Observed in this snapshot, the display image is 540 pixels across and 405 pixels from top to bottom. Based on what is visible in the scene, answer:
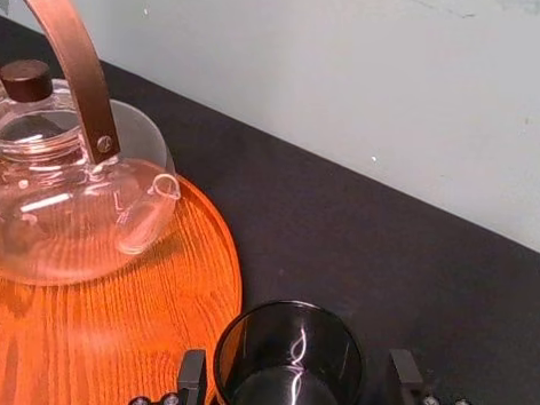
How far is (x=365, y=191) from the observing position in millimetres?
380

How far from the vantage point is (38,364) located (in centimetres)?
24.8

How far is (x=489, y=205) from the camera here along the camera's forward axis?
34.2cm

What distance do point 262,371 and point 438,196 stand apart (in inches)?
8.36

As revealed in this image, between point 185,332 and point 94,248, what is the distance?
0.241 feet

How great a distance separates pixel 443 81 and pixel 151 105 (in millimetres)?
309

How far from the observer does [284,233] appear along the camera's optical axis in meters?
0.338

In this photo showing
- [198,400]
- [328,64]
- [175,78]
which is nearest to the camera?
[198,400]

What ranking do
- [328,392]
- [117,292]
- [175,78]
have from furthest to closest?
[175,78], [117,292], [328,392]

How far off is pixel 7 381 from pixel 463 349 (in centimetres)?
25.8

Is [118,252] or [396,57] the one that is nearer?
[118,252]

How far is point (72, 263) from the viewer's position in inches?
10.59

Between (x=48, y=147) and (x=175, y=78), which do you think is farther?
(x=175, y=78)

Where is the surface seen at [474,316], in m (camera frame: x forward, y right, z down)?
(0.278, 0.130, 0.072)

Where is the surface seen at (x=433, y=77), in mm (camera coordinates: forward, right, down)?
(327, 118, -90)

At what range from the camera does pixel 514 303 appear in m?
0.286

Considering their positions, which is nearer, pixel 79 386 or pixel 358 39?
pixel 79 386

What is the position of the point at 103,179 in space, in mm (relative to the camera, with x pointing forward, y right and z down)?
(261, -95, -13)

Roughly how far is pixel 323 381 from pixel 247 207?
0.161m

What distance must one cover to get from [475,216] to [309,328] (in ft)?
0.660

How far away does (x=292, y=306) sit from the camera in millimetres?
214

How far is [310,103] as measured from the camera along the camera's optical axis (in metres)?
0.411

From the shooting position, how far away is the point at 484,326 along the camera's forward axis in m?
0.272
